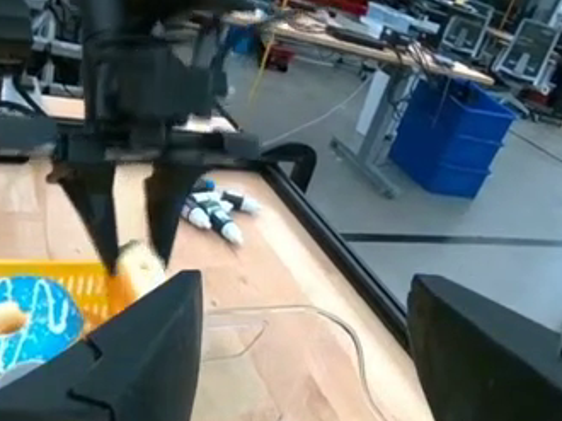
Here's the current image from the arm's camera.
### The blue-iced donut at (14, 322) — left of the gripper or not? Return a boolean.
true

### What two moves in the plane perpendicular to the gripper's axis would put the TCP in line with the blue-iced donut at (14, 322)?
Left 6.0 inches, then down 5.2 inches.

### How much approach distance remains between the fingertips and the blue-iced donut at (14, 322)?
Approximately 7.4 inches.

